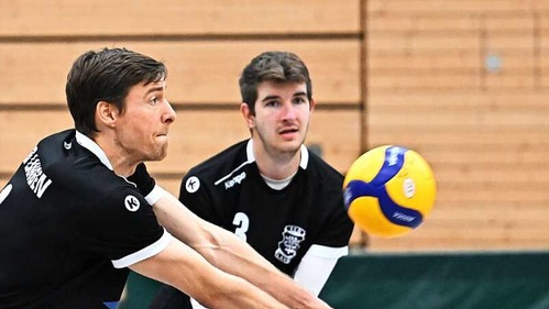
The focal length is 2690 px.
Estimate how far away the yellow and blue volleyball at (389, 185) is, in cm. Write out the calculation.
Endpoints: (343, 191), (436, 191)
Actual size ≈ 30.1 cm
Size in pixels = 436 − 343 = 93 px
Distance = focal length × actual size / size in pixels = 2690 × 30.1 / 93 = 870.6 cm
